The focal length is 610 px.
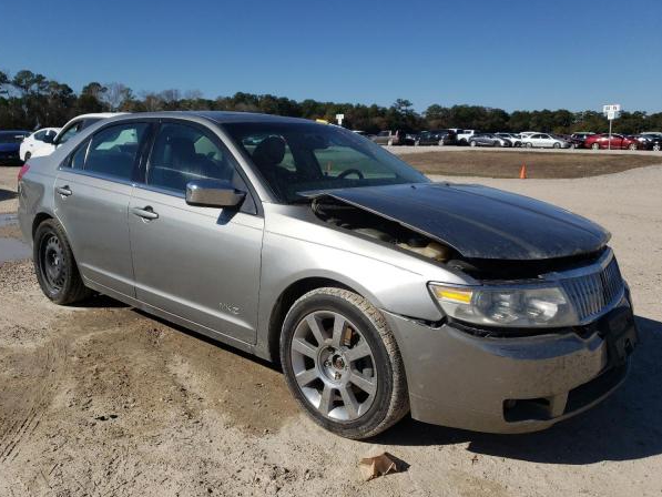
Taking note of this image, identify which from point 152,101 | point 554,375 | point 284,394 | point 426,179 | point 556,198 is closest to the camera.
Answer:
point 554,375

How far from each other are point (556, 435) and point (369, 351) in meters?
1.18

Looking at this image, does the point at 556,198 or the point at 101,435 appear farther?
the point at 556,198

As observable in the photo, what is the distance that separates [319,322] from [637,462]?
1712mm

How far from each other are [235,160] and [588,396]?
7.67ft

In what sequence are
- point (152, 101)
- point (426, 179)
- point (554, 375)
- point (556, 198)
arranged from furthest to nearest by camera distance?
point (152, 101)
point (556, 198)
point (426, 179)
point (554, 375)

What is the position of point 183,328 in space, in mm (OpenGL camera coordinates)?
(-1145, -624, -4724)

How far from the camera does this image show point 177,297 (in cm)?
394

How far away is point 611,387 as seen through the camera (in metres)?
3.10

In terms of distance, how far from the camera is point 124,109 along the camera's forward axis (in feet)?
218

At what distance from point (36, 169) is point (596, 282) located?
4.62 meters

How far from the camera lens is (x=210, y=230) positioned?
365 centimetres

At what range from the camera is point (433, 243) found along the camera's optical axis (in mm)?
3065

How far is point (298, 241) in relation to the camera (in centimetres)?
324

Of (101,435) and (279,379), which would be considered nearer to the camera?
(101,435)

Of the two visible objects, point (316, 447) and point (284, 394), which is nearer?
point (316, 447)

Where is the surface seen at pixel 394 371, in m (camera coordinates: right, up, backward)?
(0.30, -0.58, -2.87)

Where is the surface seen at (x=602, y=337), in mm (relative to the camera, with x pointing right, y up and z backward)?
(1305, -429, -2949)

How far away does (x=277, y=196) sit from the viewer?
3507 millimetres

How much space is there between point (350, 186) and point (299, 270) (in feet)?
3.05

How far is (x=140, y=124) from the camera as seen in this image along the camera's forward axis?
4.48m

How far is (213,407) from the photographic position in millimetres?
3491

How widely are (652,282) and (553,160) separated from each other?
86.9 feet
